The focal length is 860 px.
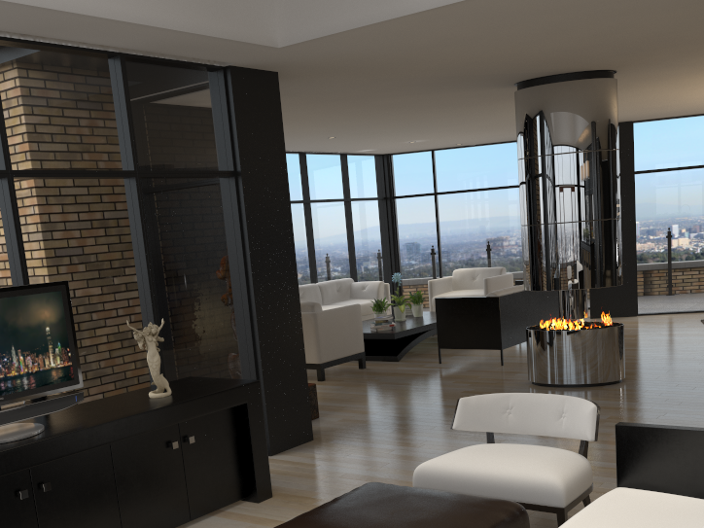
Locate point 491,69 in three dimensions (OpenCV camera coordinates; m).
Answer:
(1.11, -1.53, 7.09)

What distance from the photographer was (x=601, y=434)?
6008 millimetres

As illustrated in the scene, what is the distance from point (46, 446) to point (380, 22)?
3.00 meters

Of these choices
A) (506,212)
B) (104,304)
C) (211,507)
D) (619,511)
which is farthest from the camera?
(506,212)

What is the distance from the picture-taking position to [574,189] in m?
7.61

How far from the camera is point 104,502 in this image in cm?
431

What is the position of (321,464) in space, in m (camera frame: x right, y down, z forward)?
(-0.21, 1.38, 5.84)

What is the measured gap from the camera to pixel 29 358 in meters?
4.29

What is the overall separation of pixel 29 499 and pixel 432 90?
208 inches

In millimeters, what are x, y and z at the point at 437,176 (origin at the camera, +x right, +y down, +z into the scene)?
(1393, -1408, 14356)

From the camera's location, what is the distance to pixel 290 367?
6.39 meters

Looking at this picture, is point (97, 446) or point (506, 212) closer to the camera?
point (97, 446)

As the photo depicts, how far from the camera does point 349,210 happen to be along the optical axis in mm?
13702

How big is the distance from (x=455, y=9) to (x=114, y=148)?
7.11 ft

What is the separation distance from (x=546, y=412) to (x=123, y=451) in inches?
86.9

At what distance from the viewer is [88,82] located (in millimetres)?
5269

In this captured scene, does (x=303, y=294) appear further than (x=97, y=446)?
Yes

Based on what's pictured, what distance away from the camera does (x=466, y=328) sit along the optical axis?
9429mm

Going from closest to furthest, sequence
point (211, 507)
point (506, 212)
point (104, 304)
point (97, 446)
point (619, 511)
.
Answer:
point (619, 511) → point (97, 446) → point (211, 507) → point (104, 304) → point (506, 212)

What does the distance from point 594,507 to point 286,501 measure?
246 cm

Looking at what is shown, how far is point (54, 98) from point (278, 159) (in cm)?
176

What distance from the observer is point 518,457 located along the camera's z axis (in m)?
3.99

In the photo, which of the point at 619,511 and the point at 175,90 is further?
the point at 175,90
